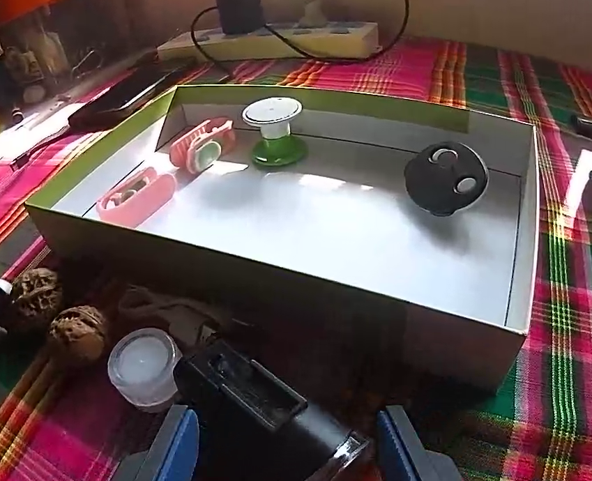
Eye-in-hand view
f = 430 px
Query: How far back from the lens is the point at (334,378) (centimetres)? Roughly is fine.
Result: Estimated at 14 cm.
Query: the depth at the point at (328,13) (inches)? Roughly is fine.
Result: Maybe 20 in.
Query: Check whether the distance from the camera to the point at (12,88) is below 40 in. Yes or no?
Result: Yes
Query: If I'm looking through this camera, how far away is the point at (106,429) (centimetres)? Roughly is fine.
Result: Estimated at 14 cm.
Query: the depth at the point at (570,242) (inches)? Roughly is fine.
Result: Approximately 7 in.
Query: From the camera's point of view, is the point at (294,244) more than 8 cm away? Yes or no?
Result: Yes
